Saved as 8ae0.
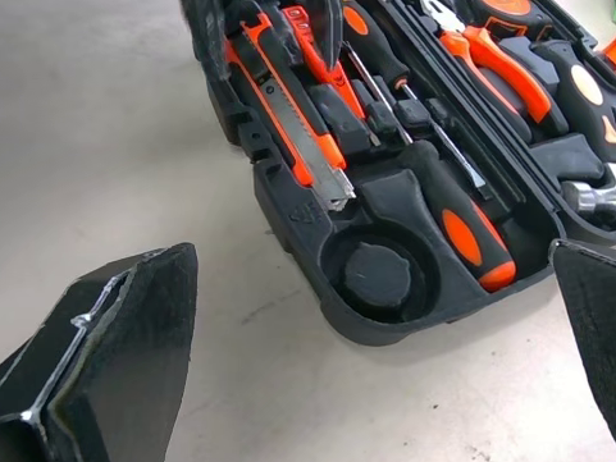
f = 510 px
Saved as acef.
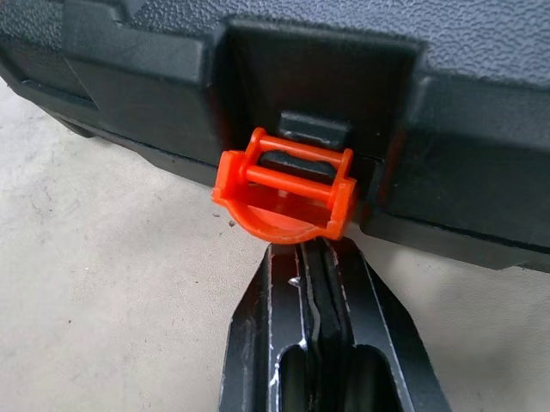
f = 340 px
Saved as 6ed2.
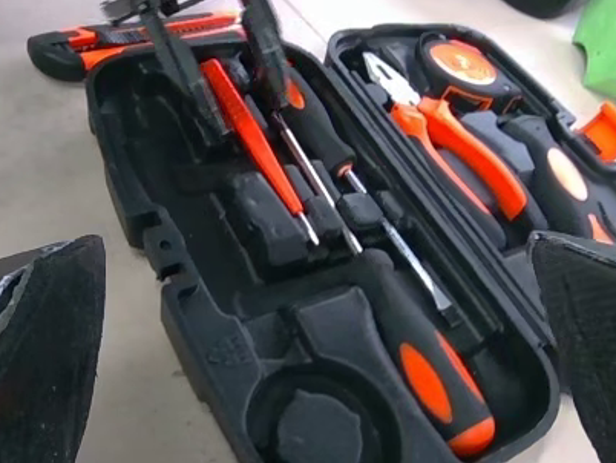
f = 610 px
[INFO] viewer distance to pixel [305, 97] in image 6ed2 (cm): 33
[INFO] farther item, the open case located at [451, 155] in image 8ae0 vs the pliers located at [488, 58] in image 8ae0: pliers
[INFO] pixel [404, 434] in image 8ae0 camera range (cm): 22
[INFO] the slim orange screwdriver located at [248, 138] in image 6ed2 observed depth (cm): 30
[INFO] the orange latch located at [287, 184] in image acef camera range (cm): 6
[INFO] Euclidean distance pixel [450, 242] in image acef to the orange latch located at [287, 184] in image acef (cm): 4
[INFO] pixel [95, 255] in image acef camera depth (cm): 11
